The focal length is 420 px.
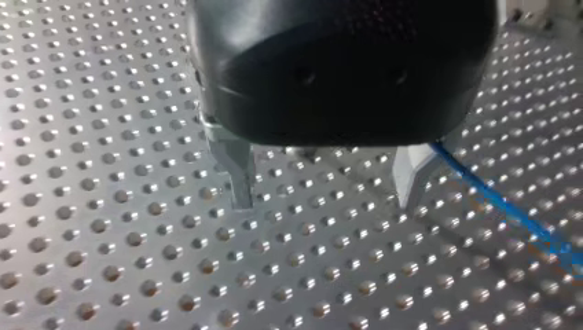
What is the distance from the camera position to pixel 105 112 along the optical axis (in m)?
0.264

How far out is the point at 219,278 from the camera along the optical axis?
0.210 meters

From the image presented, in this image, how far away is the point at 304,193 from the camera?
249 mm

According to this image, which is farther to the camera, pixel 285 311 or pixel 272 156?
pixel 272 156

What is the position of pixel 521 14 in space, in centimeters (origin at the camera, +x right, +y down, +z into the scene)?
(21.9, -15.9, 40.7)

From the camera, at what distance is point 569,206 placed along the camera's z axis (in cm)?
27.4

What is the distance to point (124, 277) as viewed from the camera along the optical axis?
0.204m

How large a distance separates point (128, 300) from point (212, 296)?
1.52 inches

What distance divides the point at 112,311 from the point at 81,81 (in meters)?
0.160

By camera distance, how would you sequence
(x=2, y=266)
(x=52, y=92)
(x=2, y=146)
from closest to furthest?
(x=2, y=266) < (x=2, y=146) < (x=52, y=92)

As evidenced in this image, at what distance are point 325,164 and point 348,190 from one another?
23mm

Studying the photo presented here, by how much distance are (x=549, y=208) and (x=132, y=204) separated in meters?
0.257

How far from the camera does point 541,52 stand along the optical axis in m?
0.379

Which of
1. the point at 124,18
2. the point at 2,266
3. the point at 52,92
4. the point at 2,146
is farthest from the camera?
the point at 124,18

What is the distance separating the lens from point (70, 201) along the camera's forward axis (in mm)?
224

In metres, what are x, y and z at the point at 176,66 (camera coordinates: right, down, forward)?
(-0.085, -0.079, 0.298)

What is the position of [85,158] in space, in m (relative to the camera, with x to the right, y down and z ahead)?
(-0.121, -0.011, 0.241)

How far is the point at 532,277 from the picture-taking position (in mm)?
238

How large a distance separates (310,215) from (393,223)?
5.0cm

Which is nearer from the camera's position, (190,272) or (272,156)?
(190,272)

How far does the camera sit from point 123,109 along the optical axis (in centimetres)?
26.7

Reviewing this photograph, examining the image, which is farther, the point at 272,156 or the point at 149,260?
the point at 272,156

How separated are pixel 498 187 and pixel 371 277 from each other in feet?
0.378
